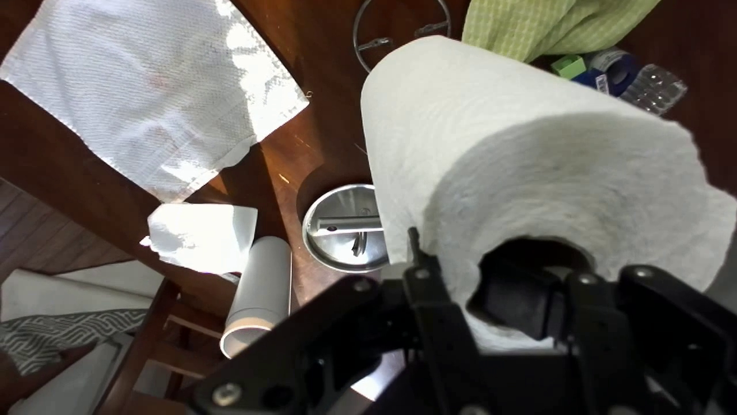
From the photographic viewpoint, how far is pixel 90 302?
1.753 m

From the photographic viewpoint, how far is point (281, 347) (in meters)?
0.095

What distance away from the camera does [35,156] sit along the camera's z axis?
0.594 m

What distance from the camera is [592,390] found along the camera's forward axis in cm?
7.4

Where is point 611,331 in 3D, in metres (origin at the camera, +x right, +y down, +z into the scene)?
(0.051, 0.026, 0.091)

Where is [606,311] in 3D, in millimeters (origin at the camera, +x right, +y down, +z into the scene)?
(55, 23, 98)

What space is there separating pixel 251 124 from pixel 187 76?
99 millimetres

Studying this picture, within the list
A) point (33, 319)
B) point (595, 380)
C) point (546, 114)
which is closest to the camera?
point (595, 380)

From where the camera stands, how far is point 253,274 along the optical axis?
643mm

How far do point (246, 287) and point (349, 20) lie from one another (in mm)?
393

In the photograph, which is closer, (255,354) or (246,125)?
(255,354)

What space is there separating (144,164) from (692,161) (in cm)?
64.7

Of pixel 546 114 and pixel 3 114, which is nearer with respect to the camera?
pixel 546 114

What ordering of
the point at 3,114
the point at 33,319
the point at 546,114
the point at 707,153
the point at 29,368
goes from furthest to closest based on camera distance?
the point at 29,368
the point at 33,319
the point at 707,153
the point at 3,114
the point at 546,114

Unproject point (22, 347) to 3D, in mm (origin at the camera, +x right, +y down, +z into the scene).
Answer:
(-1538, 604, 1865)

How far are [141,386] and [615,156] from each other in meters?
0.938

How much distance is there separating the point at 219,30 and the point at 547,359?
54.3cm

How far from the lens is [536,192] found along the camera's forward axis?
13.5cm

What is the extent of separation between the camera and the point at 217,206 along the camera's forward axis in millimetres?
666

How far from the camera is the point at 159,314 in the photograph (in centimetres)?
82.9

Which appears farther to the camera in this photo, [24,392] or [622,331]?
[24,392]

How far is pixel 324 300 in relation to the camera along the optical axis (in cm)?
11.4

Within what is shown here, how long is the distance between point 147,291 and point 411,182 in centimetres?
192.1
